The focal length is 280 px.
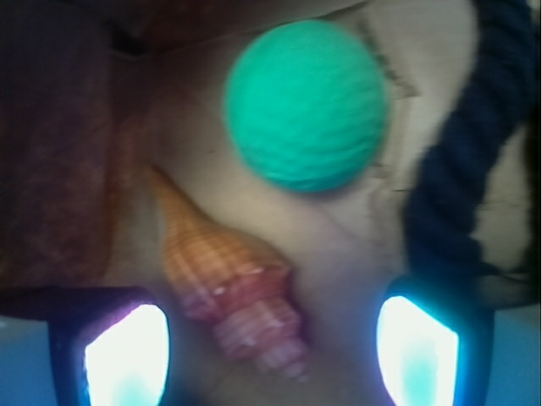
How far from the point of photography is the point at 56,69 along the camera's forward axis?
7.1 cm

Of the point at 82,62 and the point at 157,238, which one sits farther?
the point at 157,238

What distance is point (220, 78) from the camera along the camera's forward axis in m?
0.10

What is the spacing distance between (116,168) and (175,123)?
0.03 metres

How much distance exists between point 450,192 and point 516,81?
0.03m

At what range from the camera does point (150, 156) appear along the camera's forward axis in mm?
105

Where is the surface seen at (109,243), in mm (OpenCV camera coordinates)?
(-54, 13, 101)

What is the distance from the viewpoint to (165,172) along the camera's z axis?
10.4 centimetres

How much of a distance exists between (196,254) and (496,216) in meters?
0.08

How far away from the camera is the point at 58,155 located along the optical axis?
0.08 metres

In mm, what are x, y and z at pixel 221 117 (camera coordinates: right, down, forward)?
(-12, -31, 96)

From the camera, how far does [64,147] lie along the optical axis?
0.261ft

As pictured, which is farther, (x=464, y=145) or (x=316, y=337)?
(x=316, y=337)

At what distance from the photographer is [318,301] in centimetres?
8.9

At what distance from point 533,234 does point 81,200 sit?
0.14m

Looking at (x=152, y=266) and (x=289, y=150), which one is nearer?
(x=289, y=150)

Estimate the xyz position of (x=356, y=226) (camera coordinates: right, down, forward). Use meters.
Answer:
(0.030, 0.006, 0.084)

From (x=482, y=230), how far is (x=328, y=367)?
6.3 cm

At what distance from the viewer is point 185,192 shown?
10.2 cm

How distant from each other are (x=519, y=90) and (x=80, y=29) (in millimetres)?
116

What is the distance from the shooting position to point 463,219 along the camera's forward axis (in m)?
0.07
